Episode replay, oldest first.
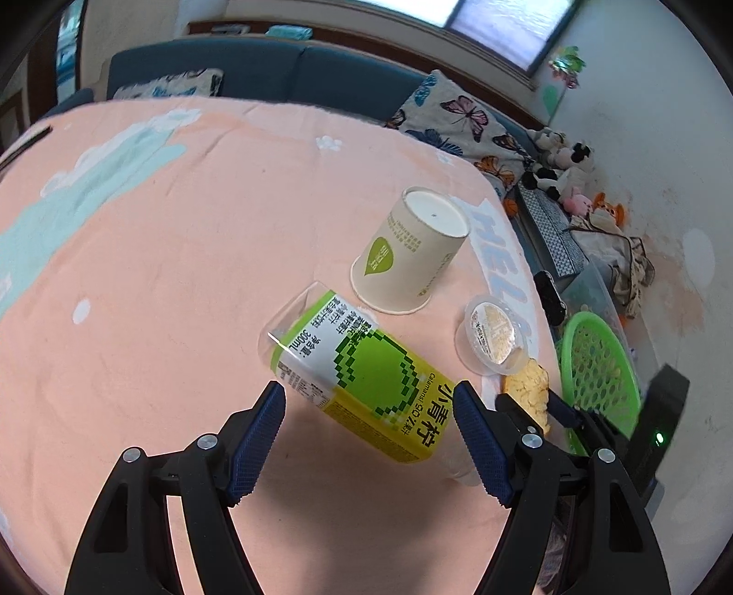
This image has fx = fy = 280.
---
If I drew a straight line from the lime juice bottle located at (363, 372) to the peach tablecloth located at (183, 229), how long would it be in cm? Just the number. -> 19.3
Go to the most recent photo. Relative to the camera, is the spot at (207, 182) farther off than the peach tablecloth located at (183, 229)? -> yes
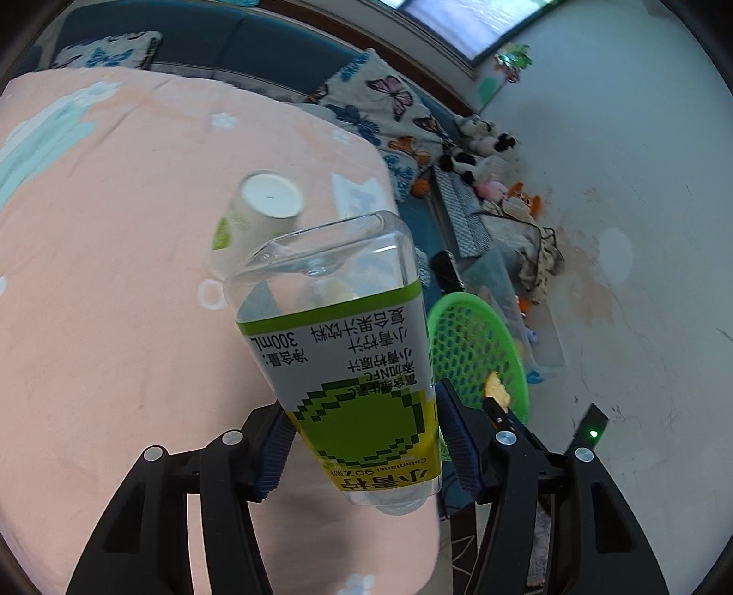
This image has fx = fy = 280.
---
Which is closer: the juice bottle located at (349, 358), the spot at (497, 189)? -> juice bottle located at (349, 358)
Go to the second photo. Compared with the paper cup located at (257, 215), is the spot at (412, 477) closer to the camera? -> yes
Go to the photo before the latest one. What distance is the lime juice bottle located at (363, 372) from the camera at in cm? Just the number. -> 14.3
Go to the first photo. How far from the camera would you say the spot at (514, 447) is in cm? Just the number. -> 7.0
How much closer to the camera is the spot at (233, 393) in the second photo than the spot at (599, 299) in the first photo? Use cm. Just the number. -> 42.6
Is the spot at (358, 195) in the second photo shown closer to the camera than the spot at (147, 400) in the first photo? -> no
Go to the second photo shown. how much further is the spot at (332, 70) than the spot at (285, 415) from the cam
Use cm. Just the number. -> 76.4
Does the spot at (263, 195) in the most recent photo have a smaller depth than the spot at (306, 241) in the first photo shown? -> yes
